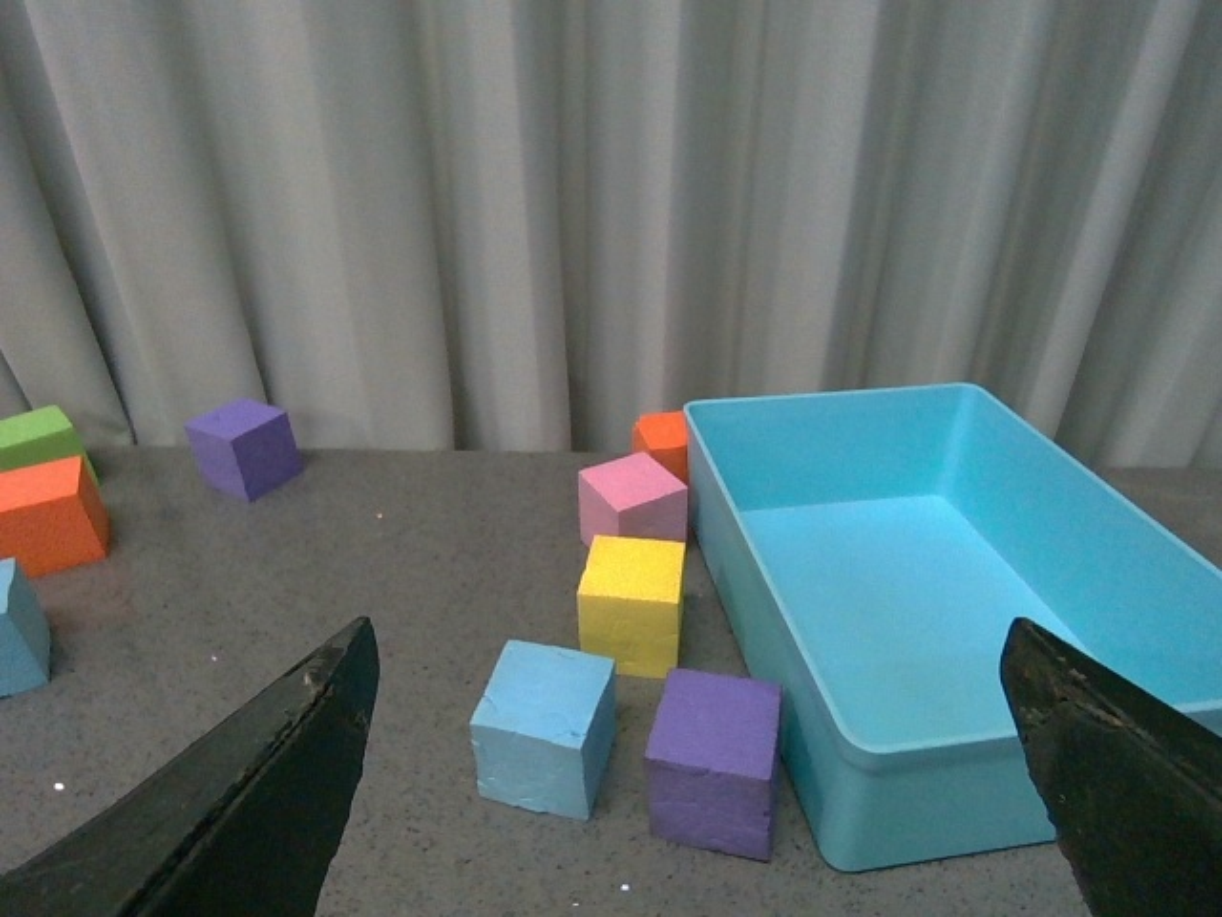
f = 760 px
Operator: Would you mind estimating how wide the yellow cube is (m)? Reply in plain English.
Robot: The yellow cube is approximately 0.060 meters in width.
